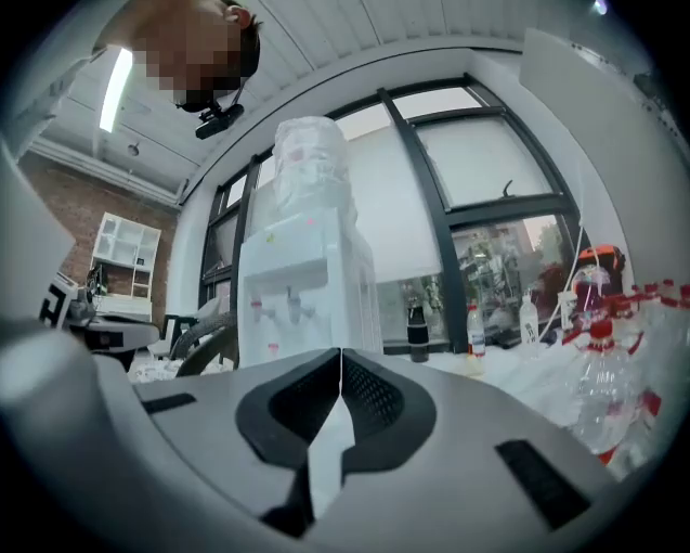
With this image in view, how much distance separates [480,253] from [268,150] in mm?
2475

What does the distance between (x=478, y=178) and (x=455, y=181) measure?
152 mm

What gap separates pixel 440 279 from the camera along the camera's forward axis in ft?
2.645

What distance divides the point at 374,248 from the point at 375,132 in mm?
1028

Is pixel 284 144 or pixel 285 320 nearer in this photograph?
pixel 285 320

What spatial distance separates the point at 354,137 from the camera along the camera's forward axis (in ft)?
3.846

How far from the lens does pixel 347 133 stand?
1241 mm

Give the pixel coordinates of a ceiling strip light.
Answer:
[114, 82]

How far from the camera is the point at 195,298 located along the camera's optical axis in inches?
65.96

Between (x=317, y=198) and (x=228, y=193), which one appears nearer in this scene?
(x=317, y=198)

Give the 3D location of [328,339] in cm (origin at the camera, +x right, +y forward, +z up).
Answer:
(-3.0, 29.5, -11.8)

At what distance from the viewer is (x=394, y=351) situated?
0.832 metres

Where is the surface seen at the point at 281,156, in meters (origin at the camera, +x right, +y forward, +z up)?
(-0.228, 0.487, 0.428)

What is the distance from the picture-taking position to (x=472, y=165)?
29.63 inches

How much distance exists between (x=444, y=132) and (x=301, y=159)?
1148 millimetres

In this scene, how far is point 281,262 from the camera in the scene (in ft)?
1.064

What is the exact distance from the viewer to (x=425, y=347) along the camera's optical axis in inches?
25.81
